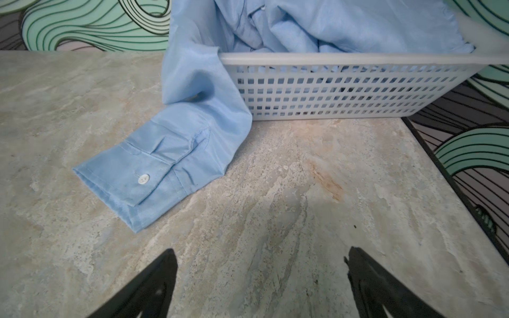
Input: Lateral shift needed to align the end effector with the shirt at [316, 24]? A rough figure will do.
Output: right 7 centimeters
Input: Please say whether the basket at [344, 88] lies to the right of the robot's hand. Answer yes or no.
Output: yes
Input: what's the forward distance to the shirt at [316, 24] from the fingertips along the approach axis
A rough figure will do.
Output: 18 centimeters
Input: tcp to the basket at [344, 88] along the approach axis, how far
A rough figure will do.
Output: 15 centimeters
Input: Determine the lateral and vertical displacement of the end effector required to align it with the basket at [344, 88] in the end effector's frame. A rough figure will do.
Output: right 10 centimeters and up 6 centimeters
